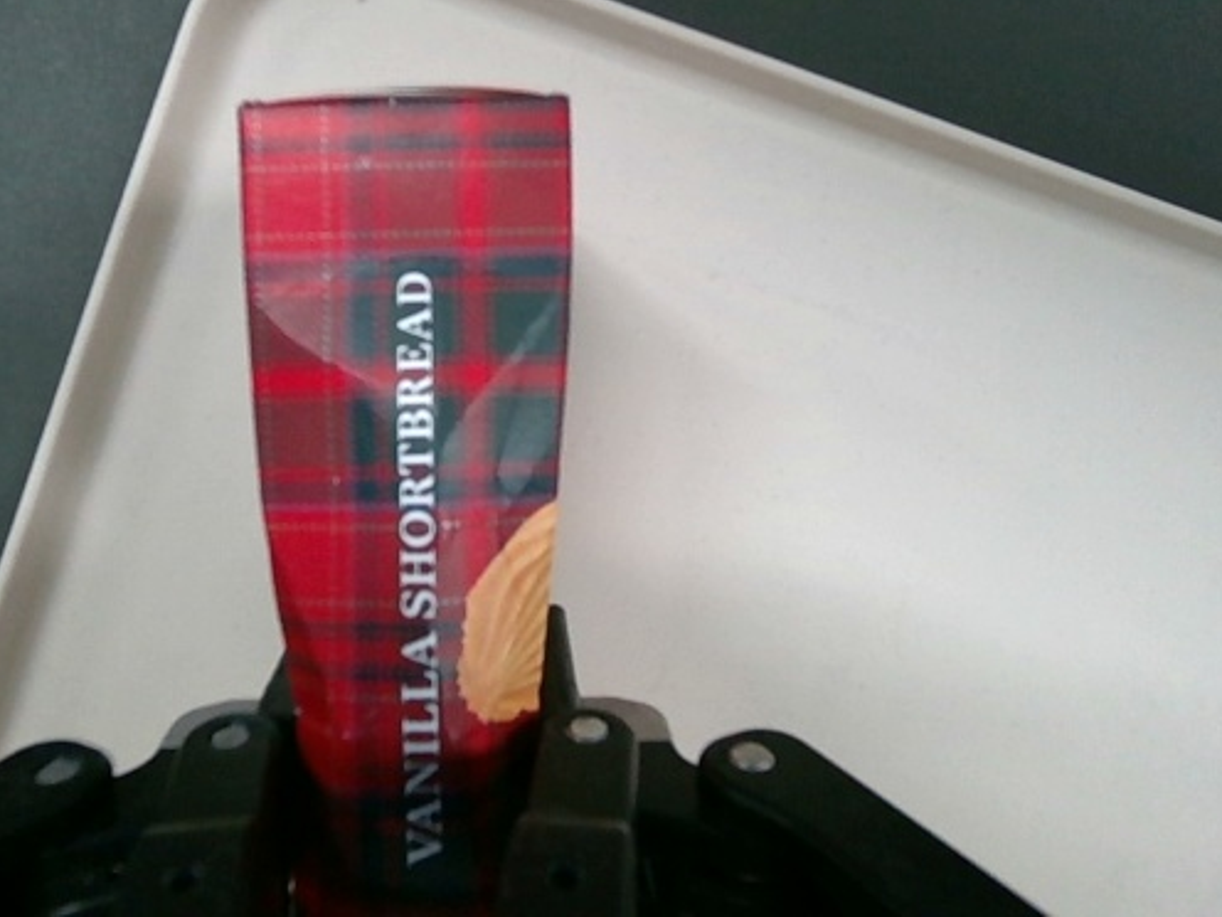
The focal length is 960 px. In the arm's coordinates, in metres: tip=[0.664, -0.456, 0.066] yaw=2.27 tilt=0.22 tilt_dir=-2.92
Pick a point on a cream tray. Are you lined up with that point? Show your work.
Cream tray: at (883, 474)
Going straight down, the gripper lands at: (423, 644)
Gap right in the image: about 0.113 m
Gap up in the image: about 0.020 m
Image right, in the arm's axes = (cos(yaw), sin(yaw)) = (cos(2.27), sin(2.27)) = (-0.644, 0.765)
Image up, in the arm's axes = (-sin(yaw), cos(yaw)) = (-0.765, -0.644)
Move = gap right * image right + gap up * image up = 0.113 * (-0.644, 0.765) + 0.020 * (-0.765, -0.644) = (-0.088, 0.074) m
New position = tip + move = (0.664, -0.456) + (-0.088, 0.074) = (0.576, -0.382) m
Distance to move = sqrt((-0.088)^2 + 0.074^2) = 0.115 m
Lined up (within 0.02 m)? 0.115 >= 0.02, so no
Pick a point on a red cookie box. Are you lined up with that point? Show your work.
Red cookie box: at (415, 400)
Going straight down, the gripper lands at: (423, 644)
Gap right in the image: about -0.002 m
Gap up in the image: about 0.044 m
Image right, in the arm's axes = (cos(yaw), sin(yaw)) = (cos(2.27), sin(2.27)) = (-0.644, 0.765)
Image up, in the arm's axes = (-sin(yaw), cos(yaw)) = (-0.765, -0.644)
Move = gap right * image right + gap up * image up = -0.002 * (-0.644, 0.765) + 0.044 * (-0.765, -0.644) = (-0.032, -0.030) m
New position = tip + move = (0.664, -0.456) + (-0.032, -0.030) = (0.632, -0.486) m
Distance to move = sqrt((-0.032)^2 + (-0.030)^2) = 0.044 m
Lined up (within 0.02 m)? 0.044 >= 0.02, so no
